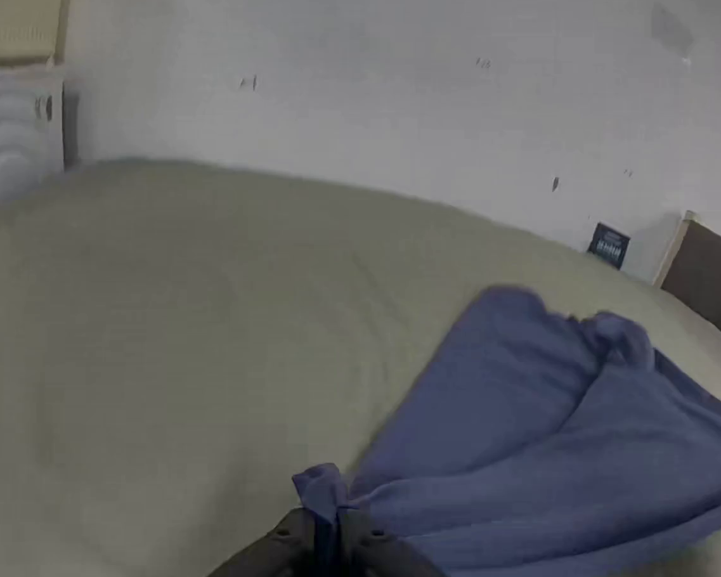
more remote of the point at (350,187) and the point at (171,421): point at (350,187)
the point at (217,456) observed depth (inches): 7
extra depth of the point at (421,304) over the point at (269,497) (inches): 9
the point at (643,304) observed depth (inches): 29
the point at (602,276) distance to camera (inches): 33
estimated 3D distance, the point at (421,304) to the point at (217,456) (inches): 11
